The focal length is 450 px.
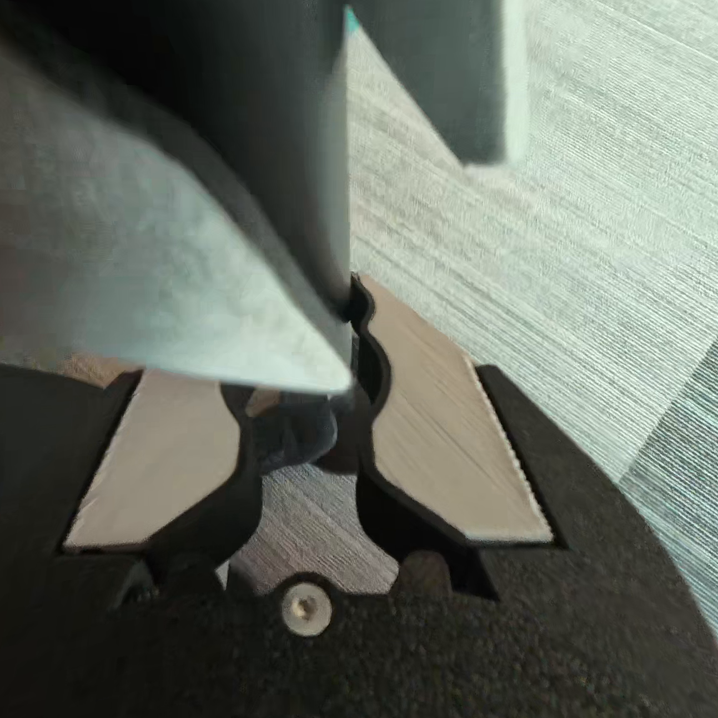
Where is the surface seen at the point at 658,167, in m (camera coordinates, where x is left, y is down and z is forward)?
(-0.564, -0.373, 0.902)

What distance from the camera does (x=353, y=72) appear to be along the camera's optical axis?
0.930 meters

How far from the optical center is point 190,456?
0.074m

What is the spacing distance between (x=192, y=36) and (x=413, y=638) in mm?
61

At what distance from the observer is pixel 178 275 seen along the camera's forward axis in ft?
0.085

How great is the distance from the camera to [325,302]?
0.239 ft

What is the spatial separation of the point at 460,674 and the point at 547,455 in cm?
4.1

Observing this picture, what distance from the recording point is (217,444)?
0.254 ft

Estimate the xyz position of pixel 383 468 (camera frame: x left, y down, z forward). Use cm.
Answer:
(-0.3, 1.8, 7.6)

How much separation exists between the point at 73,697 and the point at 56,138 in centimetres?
5.2

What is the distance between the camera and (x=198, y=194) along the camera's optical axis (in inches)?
1.09

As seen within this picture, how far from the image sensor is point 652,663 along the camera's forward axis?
0.058m

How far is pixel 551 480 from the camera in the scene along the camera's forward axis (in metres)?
0.078

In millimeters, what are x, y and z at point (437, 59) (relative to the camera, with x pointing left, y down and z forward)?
(-7, -28, 40)

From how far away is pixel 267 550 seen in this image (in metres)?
0.804
